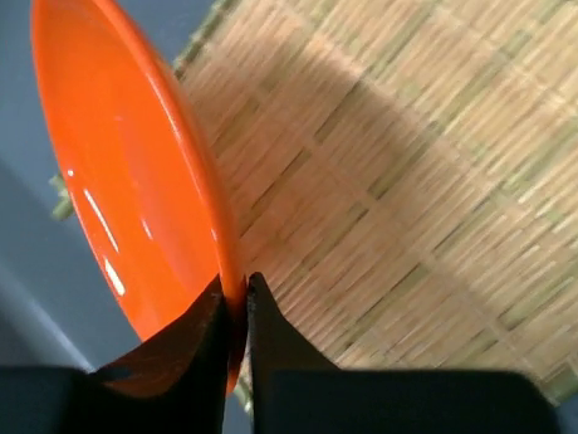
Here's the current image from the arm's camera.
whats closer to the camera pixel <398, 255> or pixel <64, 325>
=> Pixel <398, 255>.
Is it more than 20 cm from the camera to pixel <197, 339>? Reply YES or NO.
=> NO.
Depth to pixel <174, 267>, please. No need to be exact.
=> 19 cm.
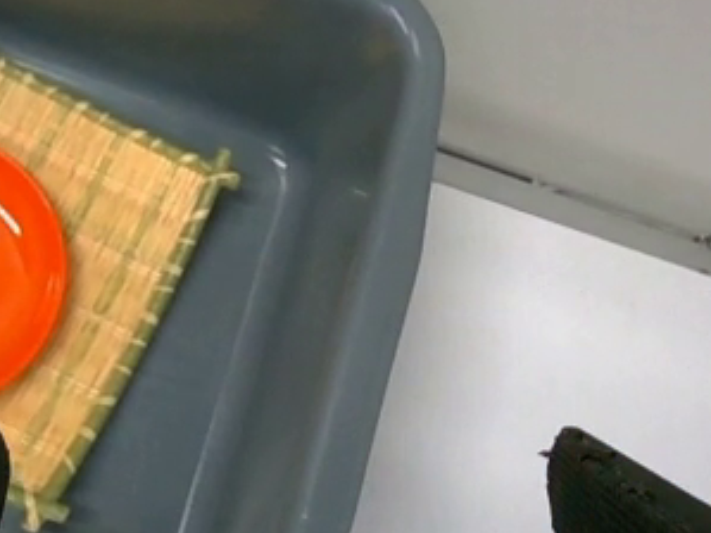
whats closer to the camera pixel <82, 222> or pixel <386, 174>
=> Pixel <386, 174>.
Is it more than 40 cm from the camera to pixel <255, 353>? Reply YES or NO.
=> YES.
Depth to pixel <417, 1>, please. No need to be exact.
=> 43 cm.
